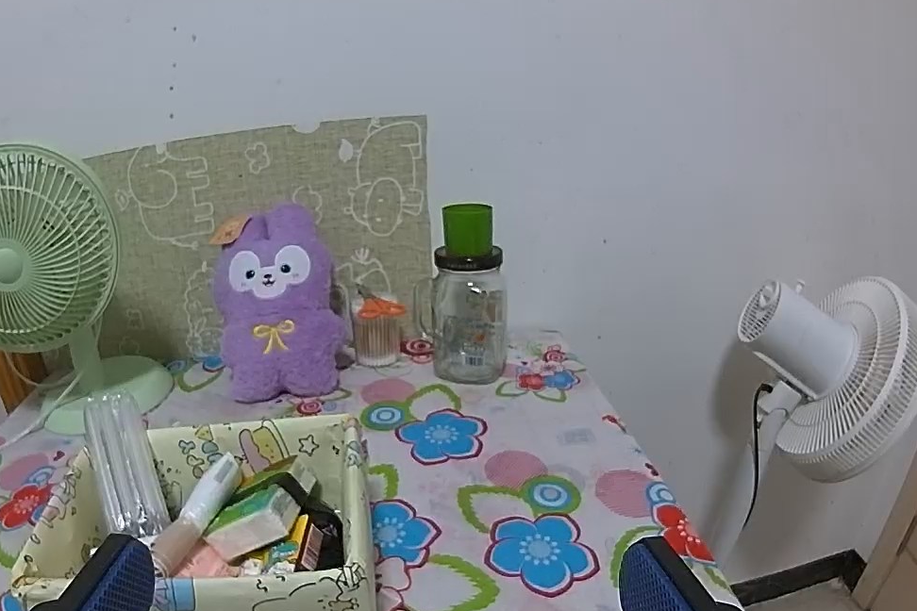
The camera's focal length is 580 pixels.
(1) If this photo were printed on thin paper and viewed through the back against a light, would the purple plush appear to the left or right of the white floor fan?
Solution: right
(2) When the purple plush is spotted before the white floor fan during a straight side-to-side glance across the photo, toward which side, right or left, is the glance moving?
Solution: right
